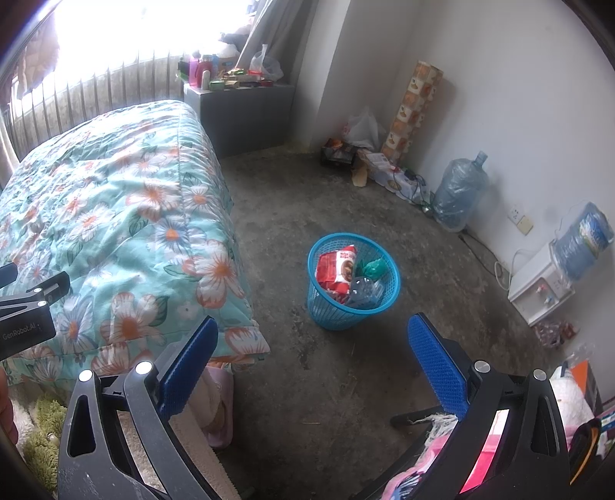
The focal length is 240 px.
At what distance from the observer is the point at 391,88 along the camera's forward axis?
1.321 metres

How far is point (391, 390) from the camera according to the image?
2.041 feet

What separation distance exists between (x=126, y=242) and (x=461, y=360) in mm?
286

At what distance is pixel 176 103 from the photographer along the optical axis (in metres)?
0.445

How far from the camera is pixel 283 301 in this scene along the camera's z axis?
746mm

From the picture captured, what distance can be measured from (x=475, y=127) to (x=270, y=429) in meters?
1.717

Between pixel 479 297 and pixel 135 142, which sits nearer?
pixel 135 142

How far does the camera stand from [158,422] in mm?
41

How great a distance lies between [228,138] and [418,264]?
3.777 ft

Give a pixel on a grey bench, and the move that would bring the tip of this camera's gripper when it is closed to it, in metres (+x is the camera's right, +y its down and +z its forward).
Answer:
(238, 112), offset (-0.394, -0.768, 0.900)

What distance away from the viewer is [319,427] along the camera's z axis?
0.520 metres

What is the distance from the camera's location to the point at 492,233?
1197mm

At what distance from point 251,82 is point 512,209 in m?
1.665

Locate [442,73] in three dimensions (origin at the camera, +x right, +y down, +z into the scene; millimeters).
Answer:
(741, -1037, 920)

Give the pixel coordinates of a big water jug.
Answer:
(459, 196)

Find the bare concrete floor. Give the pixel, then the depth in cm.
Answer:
(346, 385), 61.4 cm

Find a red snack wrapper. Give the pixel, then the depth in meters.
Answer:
(336, 269), 0.607 meters

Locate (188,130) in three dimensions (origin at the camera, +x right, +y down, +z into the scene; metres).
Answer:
(-0.233, -0.225, 0.350)

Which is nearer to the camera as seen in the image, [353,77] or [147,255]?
[147,255]

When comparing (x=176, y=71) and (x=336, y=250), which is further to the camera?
(x=176, y=71)

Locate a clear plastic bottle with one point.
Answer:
[363,290]

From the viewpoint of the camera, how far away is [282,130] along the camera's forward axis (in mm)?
1315

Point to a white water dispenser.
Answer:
(542, 289)
